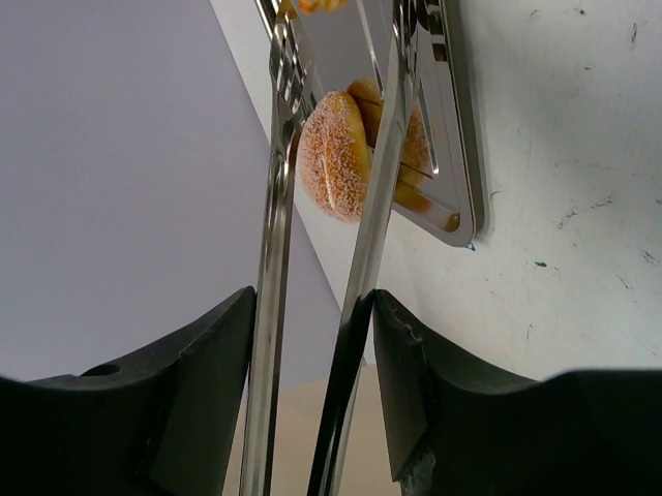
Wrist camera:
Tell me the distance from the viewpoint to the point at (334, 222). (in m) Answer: Roughly 0.59 m
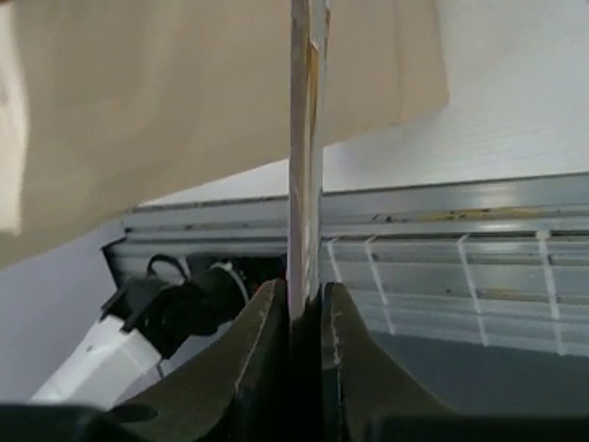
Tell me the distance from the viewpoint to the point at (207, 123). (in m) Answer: Roughly 0.28 m
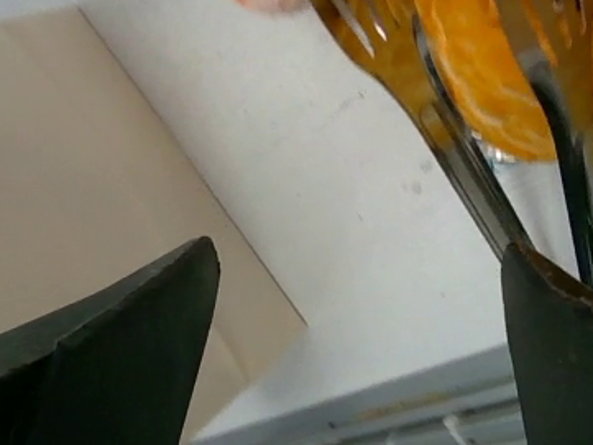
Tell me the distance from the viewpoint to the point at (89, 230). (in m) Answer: Roughly 0.39 m
